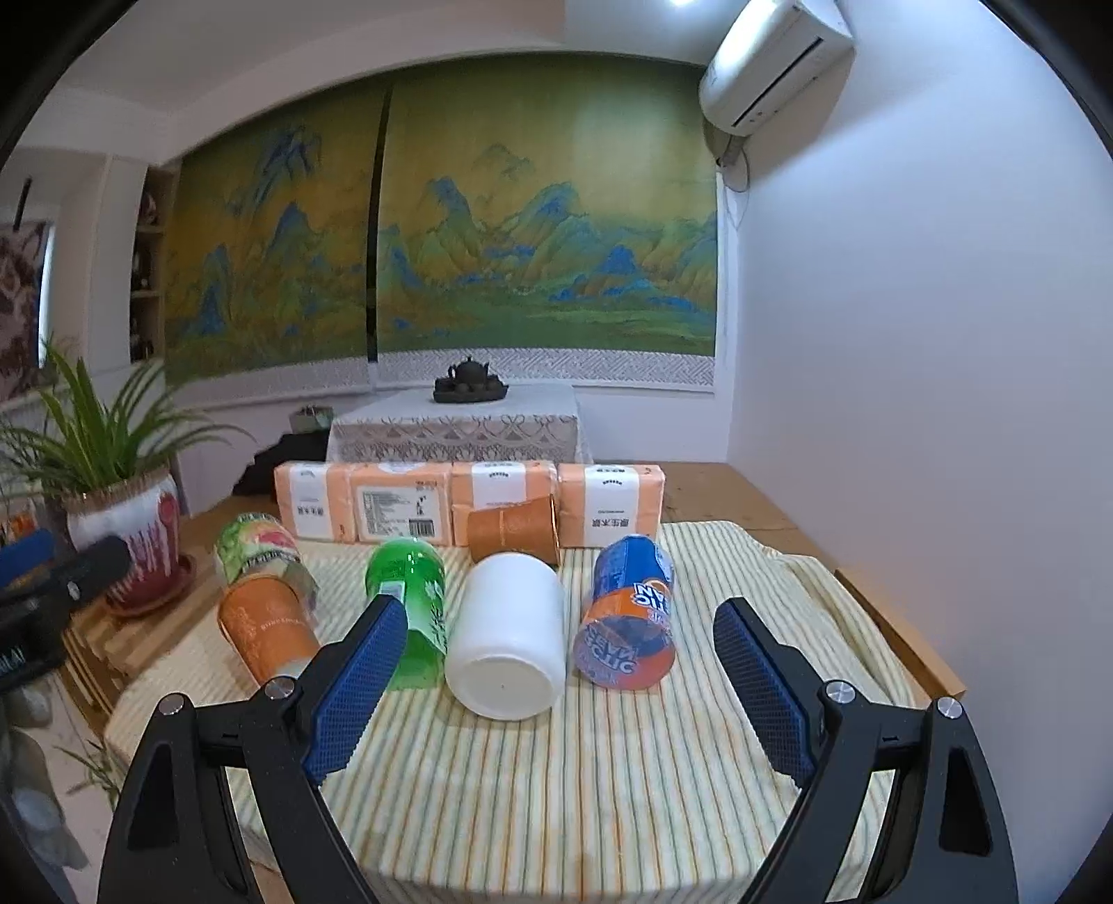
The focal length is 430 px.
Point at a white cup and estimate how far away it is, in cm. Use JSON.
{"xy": [508, 648], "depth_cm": 21.8}
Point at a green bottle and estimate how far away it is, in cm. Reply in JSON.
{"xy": [407, 569], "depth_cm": 29.8}
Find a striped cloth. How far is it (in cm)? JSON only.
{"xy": [647, 795], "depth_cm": 18.4}
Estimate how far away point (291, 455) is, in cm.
136.6
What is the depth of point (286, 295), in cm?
157.7
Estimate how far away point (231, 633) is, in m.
0.216
